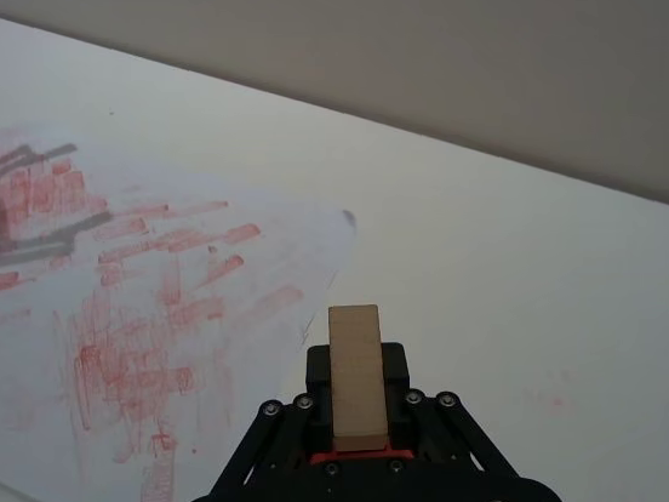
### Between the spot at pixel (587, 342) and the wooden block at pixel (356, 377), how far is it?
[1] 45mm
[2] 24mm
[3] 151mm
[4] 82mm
3

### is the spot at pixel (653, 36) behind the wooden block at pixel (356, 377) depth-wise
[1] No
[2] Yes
2

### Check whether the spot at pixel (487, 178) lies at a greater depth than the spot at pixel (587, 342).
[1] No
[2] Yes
2

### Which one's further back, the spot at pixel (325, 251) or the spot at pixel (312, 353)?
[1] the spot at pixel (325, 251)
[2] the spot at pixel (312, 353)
1

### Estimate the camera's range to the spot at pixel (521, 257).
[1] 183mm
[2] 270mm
2

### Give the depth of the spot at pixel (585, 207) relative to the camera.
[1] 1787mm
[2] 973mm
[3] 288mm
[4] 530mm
3

